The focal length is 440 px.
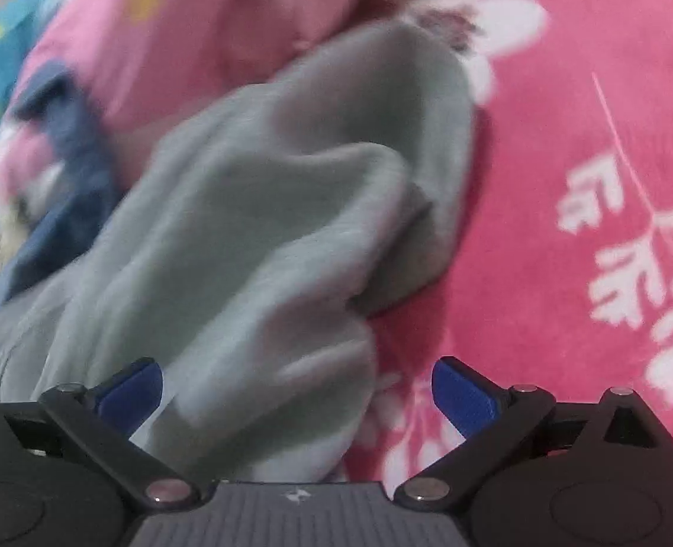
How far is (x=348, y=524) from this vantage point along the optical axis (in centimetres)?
5.3

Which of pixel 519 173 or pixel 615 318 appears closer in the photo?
pixel 615 318

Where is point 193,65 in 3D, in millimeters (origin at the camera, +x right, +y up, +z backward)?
(-152, 225, -418)

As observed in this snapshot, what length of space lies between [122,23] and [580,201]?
432 mm

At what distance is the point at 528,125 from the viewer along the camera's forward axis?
0.24 metres

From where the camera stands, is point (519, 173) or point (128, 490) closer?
point (128, 490)

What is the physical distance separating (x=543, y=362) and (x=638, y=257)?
0.06 metres

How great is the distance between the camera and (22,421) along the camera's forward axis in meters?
0.07

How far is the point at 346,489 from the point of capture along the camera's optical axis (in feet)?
0.20

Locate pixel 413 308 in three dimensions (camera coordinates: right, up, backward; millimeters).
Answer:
(39, -18, -220)

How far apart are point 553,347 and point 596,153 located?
4.43 inches

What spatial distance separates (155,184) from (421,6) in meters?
0.37

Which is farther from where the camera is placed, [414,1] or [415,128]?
[414,1]

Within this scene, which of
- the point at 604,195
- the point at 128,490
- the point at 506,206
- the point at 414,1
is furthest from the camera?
the point at 414,1

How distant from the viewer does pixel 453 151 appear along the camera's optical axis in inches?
8.91

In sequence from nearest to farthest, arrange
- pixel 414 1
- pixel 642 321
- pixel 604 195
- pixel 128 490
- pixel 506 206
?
pixel 128 490
pixel 642 321
pixel 604 195
pixel 506 206
pixel 414 1

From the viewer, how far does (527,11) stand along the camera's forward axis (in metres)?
0.31

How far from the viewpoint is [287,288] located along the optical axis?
154mm

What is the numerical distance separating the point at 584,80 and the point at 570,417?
244mm

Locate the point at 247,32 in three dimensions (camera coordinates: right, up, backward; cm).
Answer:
(-10.3, 28.8, -45.9)

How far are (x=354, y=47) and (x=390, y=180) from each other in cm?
8.5

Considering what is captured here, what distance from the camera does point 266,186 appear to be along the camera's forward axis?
0.610ft

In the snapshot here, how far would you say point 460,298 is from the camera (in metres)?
0.21
